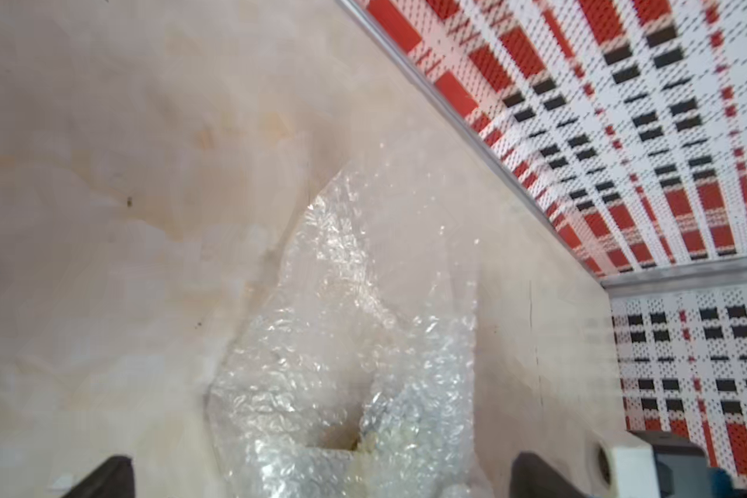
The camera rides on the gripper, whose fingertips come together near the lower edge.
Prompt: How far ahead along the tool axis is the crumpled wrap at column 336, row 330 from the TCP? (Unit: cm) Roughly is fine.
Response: The crumpled wrap at column 336, row 330: 13 cm.

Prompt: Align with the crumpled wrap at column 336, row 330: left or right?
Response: My answer: right.

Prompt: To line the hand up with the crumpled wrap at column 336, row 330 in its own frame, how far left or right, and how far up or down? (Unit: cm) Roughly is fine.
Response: Move the gripper 1 cm to the right and 6 cm down.

